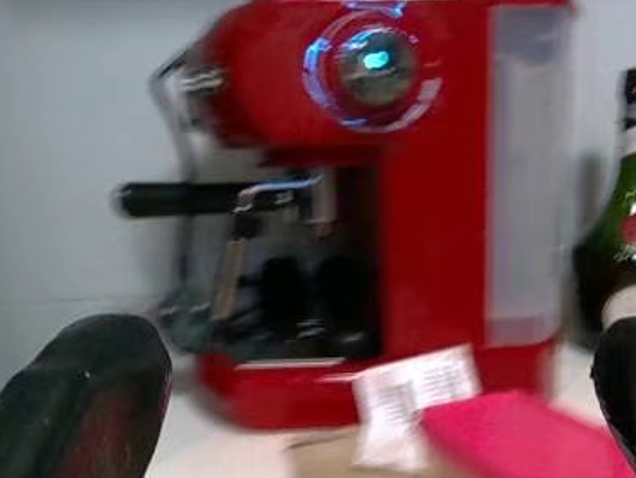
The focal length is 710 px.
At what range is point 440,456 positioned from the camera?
28.5 cm

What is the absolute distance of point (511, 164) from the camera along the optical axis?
1.471ft

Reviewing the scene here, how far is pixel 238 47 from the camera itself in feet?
1.422

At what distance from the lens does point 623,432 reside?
0.094 meters

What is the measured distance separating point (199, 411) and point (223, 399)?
39 mm

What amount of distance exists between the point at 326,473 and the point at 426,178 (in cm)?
18.8

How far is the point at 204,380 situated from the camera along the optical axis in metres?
0.492

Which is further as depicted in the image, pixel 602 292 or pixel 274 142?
pixel 602 292

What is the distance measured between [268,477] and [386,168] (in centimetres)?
19.9

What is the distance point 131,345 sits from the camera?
0.282 feet

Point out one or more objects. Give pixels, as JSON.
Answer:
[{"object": "red coffee machine", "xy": [367, 202]}]

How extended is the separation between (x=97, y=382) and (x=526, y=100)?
1.363 ft

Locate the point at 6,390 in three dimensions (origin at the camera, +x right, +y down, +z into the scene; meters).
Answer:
(-0.032, 0.016, 0.073)

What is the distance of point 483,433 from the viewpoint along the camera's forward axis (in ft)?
0.947

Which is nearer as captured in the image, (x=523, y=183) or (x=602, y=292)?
(x=523, y=183)

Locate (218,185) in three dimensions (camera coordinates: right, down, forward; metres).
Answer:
(-0.074, -0.039, 0.532)

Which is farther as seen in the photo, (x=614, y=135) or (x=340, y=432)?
(x=614, y=135)

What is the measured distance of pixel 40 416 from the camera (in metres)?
0.067
